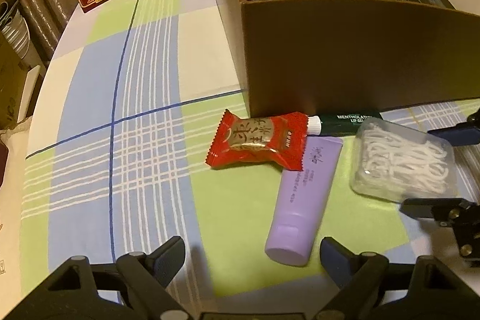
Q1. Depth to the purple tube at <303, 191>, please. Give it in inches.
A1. 6.7 in.

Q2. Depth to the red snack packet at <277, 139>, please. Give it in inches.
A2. 7.3 in.

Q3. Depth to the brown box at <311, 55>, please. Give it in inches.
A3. 5.9 in.

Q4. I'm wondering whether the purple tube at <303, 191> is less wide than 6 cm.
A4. Yes.

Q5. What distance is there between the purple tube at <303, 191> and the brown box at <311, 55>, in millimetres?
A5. 86 mm.

